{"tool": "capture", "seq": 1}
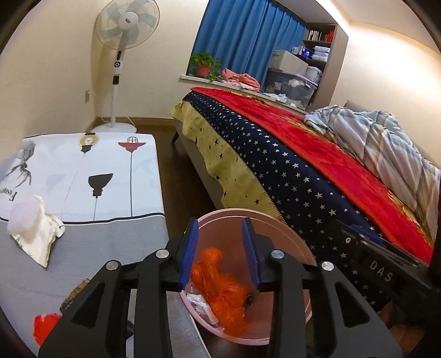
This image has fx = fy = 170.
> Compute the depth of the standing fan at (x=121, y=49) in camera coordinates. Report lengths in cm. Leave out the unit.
75
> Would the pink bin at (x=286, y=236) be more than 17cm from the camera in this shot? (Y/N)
Y.
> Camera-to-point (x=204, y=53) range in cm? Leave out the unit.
139
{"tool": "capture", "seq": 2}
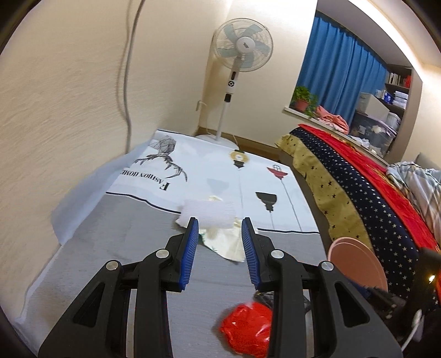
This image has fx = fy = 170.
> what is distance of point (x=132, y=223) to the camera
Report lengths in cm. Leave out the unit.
25
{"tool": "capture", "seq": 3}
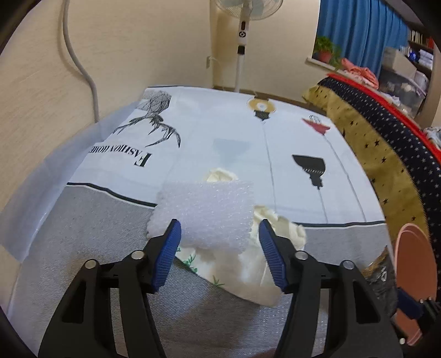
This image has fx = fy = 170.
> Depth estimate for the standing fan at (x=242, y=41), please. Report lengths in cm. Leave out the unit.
83
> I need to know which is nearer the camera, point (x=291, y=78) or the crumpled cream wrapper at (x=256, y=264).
crumpled cream wrapper at (x=256, y=264)
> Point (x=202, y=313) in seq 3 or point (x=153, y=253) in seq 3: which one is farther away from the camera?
point (x=202, y=313) in seq 3
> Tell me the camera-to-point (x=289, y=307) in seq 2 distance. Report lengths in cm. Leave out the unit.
4
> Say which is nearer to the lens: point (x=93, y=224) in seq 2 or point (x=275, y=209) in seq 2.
point (x=93, y=224) in seq 2
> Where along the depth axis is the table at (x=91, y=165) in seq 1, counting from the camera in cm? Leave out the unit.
30
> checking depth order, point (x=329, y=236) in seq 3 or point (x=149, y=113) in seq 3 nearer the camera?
point (x=329, y=236) in seq 3
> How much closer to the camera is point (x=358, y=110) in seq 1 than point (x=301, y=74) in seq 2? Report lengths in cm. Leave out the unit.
28
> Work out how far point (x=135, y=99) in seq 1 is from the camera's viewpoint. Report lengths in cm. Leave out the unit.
120
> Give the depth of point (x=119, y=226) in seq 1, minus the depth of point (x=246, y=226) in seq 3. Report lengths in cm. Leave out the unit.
9
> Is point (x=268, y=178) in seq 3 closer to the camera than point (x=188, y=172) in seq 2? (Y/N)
Y.
